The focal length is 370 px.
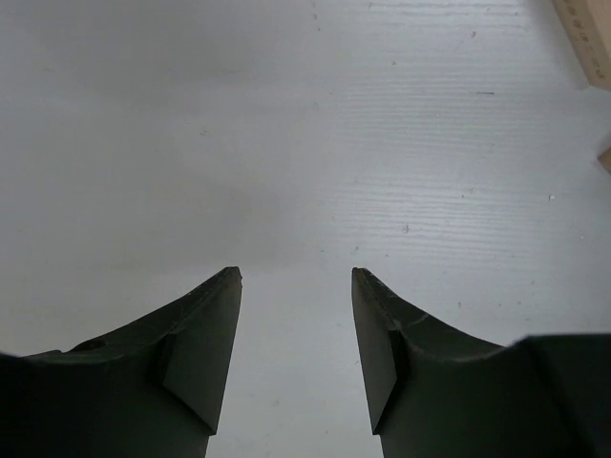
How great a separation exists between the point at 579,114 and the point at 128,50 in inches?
9.31

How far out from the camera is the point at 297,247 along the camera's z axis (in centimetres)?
24.3

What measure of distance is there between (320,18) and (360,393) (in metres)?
0.285

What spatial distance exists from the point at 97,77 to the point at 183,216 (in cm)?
8.6

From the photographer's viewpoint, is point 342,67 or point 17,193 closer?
point 342,67

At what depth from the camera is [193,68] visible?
185 mm

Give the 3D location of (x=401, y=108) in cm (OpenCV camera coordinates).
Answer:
(4.9, -6.7, 19.7)

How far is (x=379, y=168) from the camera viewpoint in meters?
0.215

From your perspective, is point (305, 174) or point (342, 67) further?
point (305, 174)

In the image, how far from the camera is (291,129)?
202 mm

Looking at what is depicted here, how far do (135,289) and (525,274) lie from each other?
0.272m

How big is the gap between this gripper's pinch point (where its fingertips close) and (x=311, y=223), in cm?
8.8

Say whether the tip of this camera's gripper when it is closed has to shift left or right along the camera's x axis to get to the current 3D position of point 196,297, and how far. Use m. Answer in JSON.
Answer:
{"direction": "left", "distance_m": 0.027}

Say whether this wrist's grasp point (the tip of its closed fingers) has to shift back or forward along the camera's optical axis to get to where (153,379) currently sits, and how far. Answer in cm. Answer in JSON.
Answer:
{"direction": "back", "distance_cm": 7.9}

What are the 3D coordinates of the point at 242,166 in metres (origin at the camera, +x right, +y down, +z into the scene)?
(-0.038, -0.039, 0.213)

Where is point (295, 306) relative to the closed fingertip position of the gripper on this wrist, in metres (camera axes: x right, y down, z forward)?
(-0.003, 0.036, 0.121)

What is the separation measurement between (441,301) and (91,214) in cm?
24.2

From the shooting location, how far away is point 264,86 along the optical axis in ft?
0.625

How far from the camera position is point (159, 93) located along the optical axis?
191 mm

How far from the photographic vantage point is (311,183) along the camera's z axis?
220 millimetres

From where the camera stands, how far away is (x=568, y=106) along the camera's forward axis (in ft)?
0.649

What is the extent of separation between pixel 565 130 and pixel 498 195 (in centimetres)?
4.8

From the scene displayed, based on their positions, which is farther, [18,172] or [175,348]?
[18,172]

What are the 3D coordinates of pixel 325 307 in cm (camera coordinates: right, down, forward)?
(1.2, 5.3, 27.1)

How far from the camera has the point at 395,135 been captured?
0.673 ft

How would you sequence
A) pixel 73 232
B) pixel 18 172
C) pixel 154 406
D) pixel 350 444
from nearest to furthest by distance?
pixel 154 406 < pixel 18 172 < pixel 73 232 < pixel 350 444

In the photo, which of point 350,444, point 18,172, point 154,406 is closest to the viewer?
point 154,406
